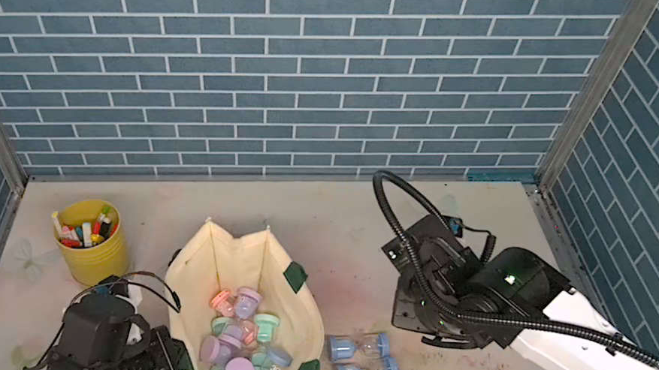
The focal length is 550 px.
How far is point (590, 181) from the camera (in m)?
1.124
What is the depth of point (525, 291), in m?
0.493
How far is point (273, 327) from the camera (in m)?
0.926
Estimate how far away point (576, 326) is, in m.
0.457
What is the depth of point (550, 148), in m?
1.211
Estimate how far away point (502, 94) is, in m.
1.106
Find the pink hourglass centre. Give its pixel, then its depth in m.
(220, 301), 0.961 m
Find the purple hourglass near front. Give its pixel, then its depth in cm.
(212, 348), 87.4 cm
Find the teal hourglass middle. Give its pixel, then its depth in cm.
(267, 322), 91.8 cm
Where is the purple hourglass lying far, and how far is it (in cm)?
(249, 299), 94.6 cm
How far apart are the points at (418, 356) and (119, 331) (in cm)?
58.9
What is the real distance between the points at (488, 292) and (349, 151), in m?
0.769
